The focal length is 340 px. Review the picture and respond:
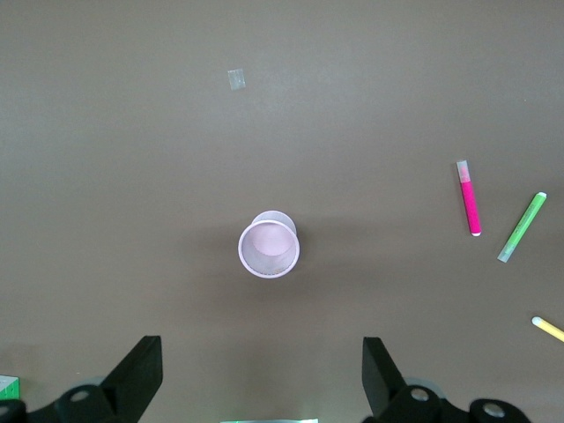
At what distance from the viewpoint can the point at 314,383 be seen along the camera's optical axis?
65.4cm

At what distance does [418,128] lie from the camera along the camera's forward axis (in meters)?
0.557

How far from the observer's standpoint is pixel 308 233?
0.597 meters

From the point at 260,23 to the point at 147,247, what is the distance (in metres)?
0.423

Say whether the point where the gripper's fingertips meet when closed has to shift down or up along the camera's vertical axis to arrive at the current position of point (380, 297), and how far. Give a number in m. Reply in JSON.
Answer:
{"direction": "down", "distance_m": 0.086}

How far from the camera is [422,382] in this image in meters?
0.645

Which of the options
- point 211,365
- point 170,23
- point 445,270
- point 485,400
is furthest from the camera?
point 211,365

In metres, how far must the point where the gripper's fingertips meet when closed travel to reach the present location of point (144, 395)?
0.055

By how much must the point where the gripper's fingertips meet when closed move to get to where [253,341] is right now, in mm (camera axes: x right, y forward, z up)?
(-49, 476, -175)

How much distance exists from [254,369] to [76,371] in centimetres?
35.3

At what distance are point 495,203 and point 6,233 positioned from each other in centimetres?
86.7

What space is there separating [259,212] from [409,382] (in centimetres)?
43.2

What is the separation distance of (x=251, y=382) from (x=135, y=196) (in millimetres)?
412

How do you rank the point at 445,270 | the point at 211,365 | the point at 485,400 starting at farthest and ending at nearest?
the point at 211,365, the point at 445,270, the point at 485,400

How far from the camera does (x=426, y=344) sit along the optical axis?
0.630 m

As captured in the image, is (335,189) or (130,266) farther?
(130,266)

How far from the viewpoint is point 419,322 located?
62.2 centimetres

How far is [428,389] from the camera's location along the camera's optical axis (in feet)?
0.341

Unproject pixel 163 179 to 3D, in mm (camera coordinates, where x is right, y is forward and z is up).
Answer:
(-209, 588, 62)

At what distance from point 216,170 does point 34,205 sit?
336 mm

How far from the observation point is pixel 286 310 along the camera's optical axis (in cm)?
62.6

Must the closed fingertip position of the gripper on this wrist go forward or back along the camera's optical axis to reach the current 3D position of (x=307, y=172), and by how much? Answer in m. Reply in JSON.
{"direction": "forward", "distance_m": 0.413}

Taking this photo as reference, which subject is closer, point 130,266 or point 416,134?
point 416,134

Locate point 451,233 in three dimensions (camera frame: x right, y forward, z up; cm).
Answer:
(28.9, 58.8, -3.1)

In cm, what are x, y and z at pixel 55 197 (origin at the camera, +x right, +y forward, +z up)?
(-40.7, 60.0, 3.1)

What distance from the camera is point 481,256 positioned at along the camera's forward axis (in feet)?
1.947

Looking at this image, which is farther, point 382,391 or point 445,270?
point 445,270
